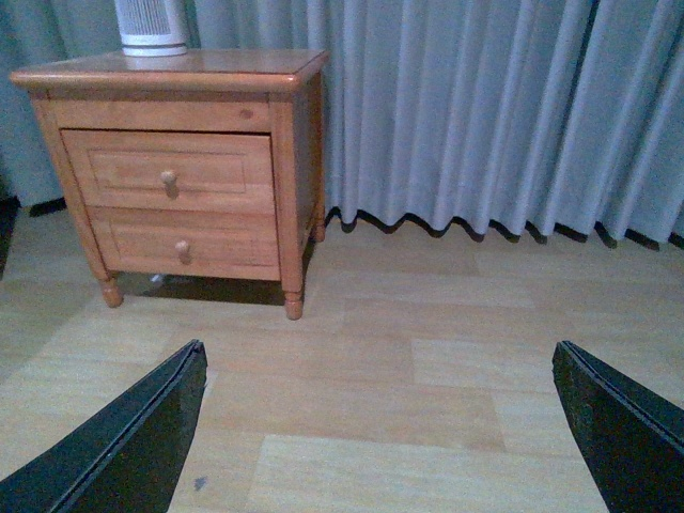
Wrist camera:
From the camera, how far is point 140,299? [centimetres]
Depth: 98.5 centimetres.
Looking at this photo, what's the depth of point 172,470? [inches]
About 3.4 inches from the camera.
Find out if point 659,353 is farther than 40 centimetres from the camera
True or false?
True
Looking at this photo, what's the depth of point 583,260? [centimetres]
That's 116.9 centimetres.
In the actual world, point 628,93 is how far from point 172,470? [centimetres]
They're about 120.8 centimetres apart.
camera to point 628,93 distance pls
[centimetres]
Approximately 97.4 centimetres.
